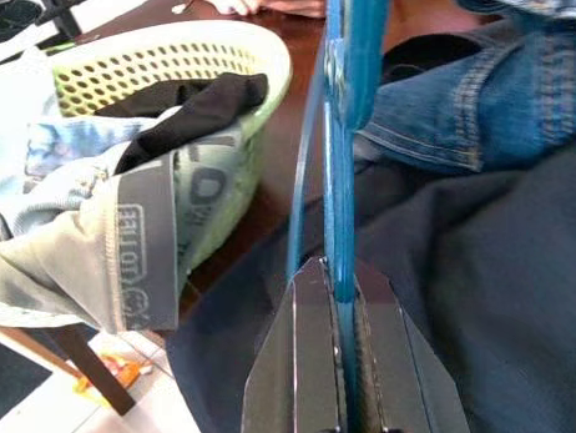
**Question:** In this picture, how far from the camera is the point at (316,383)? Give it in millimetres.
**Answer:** Maybe 70 mm.

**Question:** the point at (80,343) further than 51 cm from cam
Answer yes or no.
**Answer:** yes

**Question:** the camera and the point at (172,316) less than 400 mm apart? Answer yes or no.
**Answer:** yes

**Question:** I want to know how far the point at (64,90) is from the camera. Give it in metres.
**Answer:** Its depth is about 0.430 m.

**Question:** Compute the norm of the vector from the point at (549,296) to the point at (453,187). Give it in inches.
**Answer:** Best guess: 2.8 in.

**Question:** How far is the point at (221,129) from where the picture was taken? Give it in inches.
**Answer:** 9.8 in, roughly.

